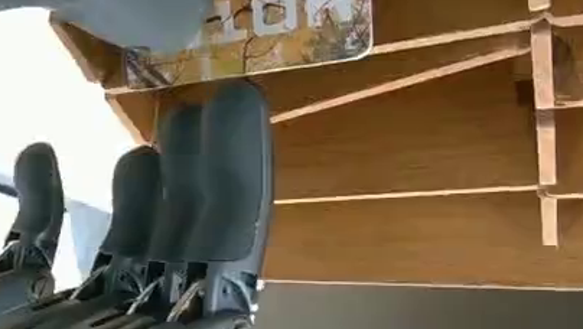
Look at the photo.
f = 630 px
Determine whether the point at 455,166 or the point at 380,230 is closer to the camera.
The point at 455,166, it seems.
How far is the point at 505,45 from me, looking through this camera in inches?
Depth: 5.1 in.
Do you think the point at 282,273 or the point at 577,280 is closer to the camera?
The point at 577,280 is in front.
